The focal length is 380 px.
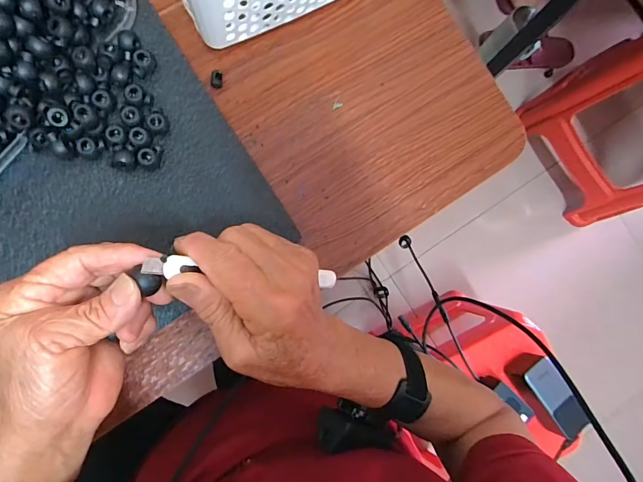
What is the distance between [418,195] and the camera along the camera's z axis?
0.378 m

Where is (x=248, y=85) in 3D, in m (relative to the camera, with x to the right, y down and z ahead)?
(-0.068, -0.141, 0.355)

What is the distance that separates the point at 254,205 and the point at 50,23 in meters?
0.204

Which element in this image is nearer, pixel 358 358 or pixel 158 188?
pixel 358 358

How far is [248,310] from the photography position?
19.9 cm

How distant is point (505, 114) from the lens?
15.42 inches

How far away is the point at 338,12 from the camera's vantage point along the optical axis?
14.76 inches

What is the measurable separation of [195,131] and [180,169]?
0.037 m

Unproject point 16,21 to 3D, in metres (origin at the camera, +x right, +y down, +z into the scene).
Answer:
(-0.227, -0.162, 0.282)

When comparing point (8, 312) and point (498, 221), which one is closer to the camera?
point (8, 312)

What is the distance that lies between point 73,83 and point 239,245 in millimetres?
218

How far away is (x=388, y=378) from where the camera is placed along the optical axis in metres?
0.272

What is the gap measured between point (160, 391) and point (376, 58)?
0.362 m

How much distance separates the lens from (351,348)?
26.1cm

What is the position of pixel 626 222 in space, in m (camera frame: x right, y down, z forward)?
(0.759, -0.043, 0.995)

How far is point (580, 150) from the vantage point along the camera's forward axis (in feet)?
2.807

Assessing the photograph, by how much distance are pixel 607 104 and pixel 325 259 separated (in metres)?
1.096

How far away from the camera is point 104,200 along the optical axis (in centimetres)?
31.1

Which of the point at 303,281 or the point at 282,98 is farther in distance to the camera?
the point at 282,98

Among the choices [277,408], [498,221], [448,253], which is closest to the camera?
[277,408]

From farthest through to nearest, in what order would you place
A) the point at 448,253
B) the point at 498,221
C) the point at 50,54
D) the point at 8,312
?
1. the point at 498,221
2. the point at 448,253
3. the point at 50,54
4. the point at 8,312

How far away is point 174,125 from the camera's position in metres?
0.329

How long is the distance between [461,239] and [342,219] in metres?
0.840
